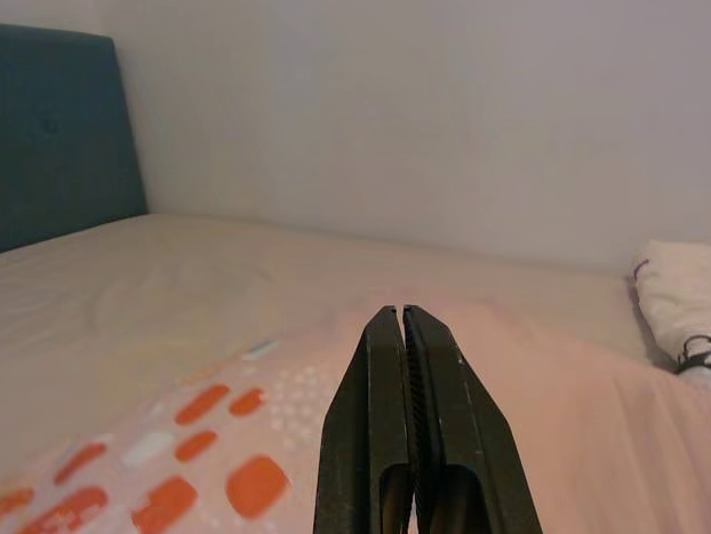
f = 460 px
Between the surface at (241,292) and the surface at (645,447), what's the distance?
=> 0.652m.
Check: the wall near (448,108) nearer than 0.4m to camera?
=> No.
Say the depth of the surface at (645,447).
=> 0.298m.
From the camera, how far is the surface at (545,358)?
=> 0.342m.
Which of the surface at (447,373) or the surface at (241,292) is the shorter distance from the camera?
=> The surface at (447,373).
